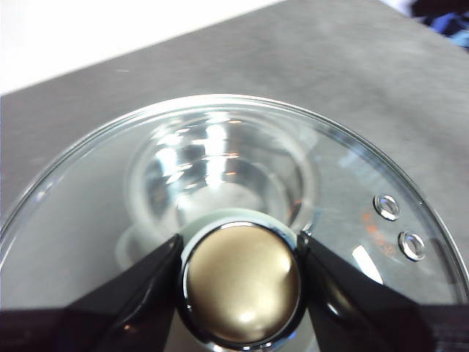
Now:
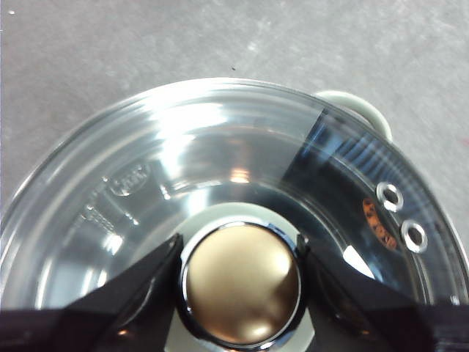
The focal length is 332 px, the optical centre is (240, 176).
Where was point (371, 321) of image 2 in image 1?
on the gripper
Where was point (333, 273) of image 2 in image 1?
on the gripper
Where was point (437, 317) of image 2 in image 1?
on the gripper
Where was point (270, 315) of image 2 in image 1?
moved
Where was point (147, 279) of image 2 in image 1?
on the gripper
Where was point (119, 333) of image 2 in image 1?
on the gripper
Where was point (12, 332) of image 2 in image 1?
on the gripper
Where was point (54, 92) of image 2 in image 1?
hidden
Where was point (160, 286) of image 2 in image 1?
on the gripper
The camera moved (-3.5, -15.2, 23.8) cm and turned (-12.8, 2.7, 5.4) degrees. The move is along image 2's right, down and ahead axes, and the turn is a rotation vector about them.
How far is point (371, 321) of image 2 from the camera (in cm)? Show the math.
In image 1: it moves with the camera, so can't triangulate
Estimated depth ≈ 7.3 cm
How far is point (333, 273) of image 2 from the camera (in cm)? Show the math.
In image 1: it moves with the camera, so can't triangulate
Estimated depth ≈ 9.5 cm
